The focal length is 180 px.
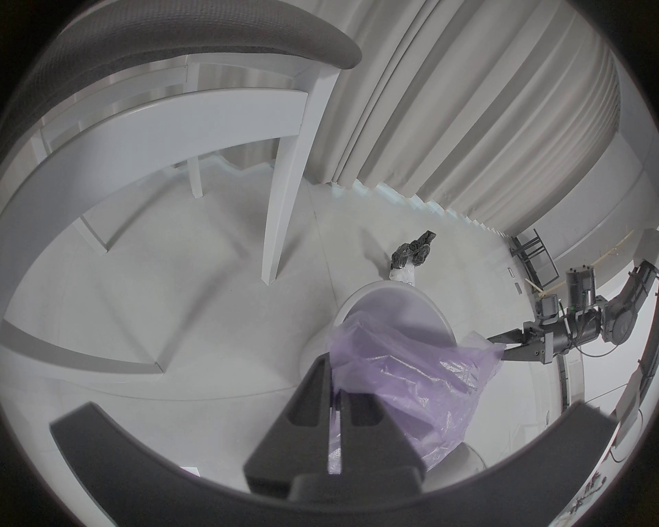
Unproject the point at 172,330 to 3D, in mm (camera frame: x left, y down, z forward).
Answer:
(337, 141, 289)

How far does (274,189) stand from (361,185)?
732 mm

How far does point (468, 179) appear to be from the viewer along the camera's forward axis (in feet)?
2.741

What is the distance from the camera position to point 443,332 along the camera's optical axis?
0.253m

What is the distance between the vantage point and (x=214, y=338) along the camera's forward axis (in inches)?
12.60

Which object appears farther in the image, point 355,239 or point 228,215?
point 355,239

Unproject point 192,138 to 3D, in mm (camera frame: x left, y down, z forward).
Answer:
(82, -75, 75)

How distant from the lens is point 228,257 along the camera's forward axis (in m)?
0.417

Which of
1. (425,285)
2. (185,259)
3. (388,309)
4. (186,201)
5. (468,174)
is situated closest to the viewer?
(388,309)

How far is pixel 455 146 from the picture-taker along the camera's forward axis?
0.654 meters

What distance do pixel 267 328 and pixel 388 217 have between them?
0.670 m

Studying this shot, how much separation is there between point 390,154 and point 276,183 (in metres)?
0.648

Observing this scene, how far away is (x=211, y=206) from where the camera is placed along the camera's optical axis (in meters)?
0.470

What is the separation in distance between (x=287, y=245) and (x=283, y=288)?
5.29 inches

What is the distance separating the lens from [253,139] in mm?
111

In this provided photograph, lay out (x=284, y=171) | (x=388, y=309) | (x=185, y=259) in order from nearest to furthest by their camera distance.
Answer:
(x=284, y=171) < (x=388, y=309) < (x=185, y=259)

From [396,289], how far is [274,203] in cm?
21.2

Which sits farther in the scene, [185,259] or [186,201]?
[186,201]

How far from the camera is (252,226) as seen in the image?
1.606 ft

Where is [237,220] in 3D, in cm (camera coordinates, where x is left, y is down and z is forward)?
(27.4, -13.1, 48.0)

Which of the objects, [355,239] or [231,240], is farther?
[355,239]

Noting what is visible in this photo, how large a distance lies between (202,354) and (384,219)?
782mm

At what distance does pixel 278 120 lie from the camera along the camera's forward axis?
0.375 feet
